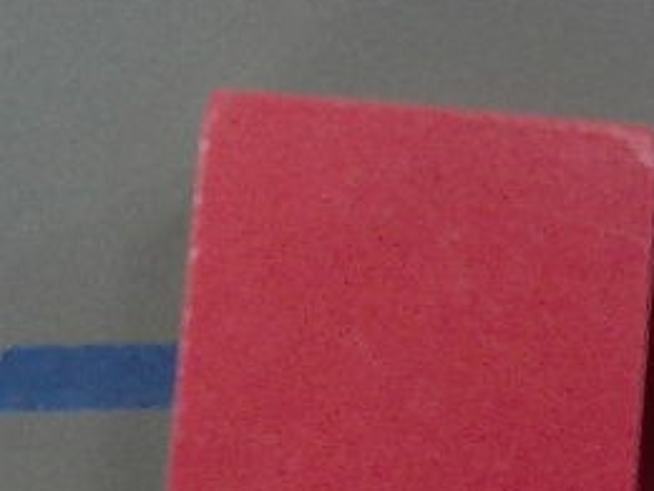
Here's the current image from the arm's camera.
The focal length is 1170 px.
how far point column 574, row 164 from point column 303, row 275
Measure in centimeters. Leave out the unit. 3.2
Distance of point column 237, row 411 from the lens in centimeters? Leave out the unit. 13.0
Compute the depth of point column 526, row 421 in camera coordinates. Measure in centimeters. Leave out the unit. 12.9
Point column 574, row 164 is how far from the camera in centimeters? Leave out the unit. 12.8
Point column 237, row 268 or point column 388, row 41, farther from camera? point column 388, row 41
